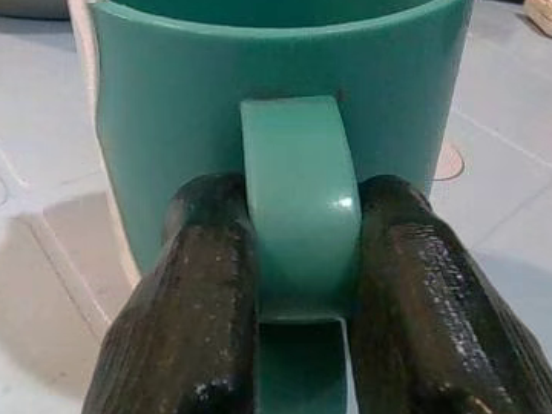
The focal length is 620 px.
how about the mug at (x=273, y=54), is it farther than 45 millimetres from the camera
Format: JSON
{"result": true}
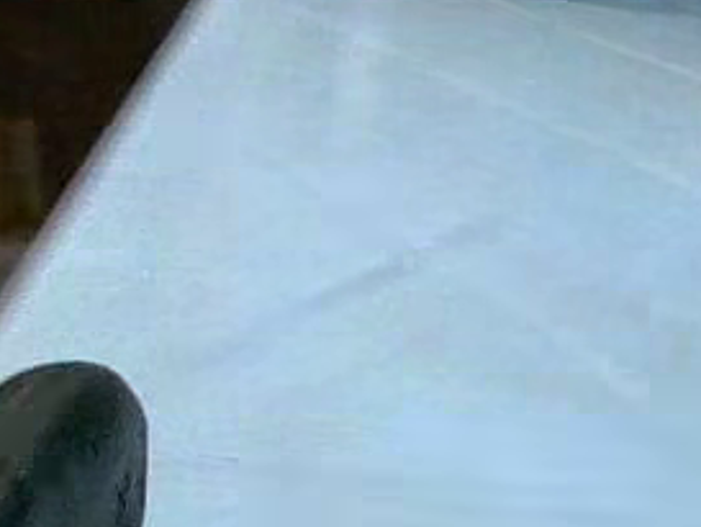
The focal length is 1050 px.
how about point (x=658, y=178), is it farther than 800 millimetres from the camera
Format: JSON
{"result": false}
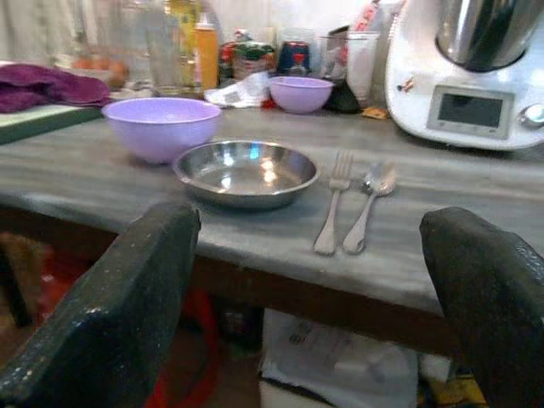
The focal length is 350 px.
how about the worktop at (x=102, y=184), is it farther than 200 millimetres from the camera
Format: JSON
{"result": true}
